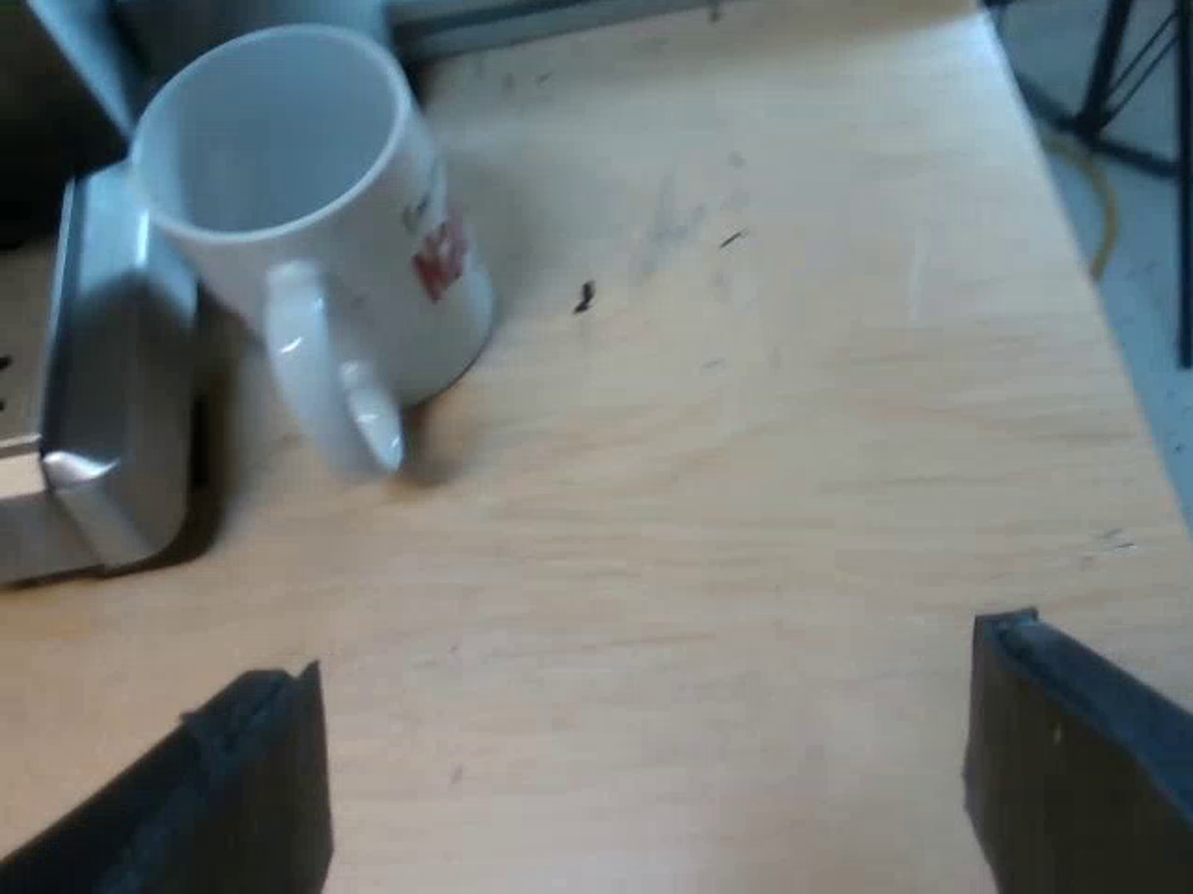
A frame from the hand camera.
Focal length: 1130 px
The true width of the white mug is 2.9 inches.
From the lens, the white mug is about 11.7 inches away.
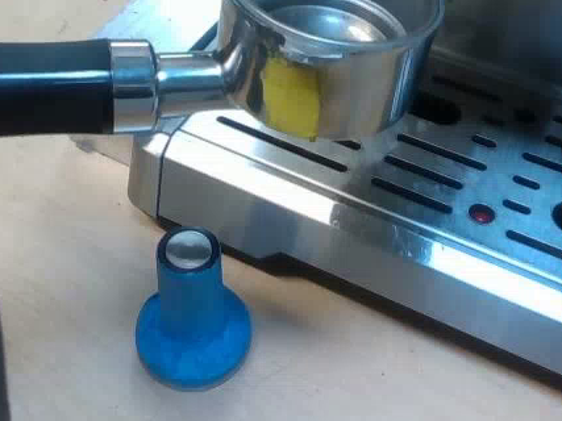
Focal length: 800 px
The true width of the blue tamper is 1.8 inches.
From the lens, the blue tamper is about 13.1 inches away.
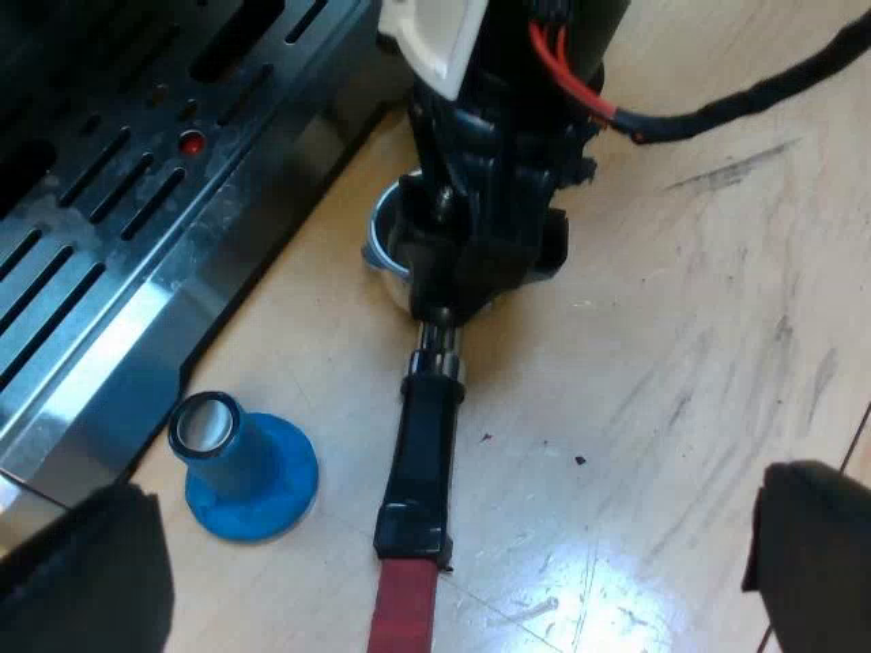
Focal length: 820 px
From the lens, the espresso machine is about 12.7 inches away.
